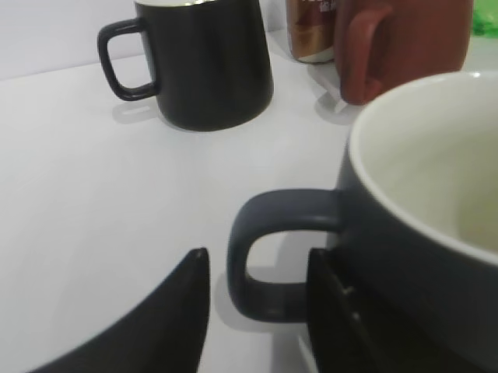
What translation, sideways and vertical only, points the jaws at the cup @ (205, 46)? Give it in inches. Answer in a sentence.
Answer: The alignment correction needed for the cup @ (205, 46) in the gripper's own frame is 1.2 inches left and 2.5 inches up.
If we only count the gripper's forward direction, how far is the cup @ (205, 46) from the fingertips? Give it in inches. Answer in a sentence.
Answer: The forward distance from the fingertips along the tool axis to the cup @ (205, 46) is 5.8 inches.
